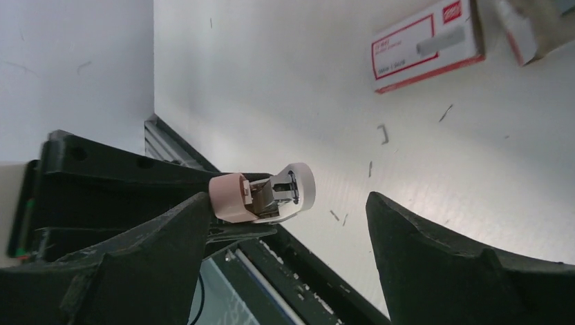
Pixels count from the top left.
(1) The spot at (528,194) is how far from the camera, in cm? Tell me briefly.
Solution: Roughly 15.4 cm from the viewpoint.
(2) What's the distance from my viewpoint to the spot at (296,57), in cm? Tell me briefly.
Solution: Looks like 28.2 cm.
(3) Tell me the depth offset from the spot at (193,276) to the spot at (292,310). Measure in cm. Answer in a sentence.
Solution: The spot at (292,310) is farther by 21.6 cm.
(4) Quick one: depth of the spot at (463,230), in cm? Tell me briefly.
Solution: Somewhere near 18.3 cm.
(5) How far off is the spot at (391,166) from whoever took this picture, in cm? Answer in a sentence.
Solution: I'd estimate 21.7 cm.
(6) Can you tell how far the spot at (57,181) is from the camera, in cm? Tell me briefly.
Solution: Estimated at 15.3 cm.
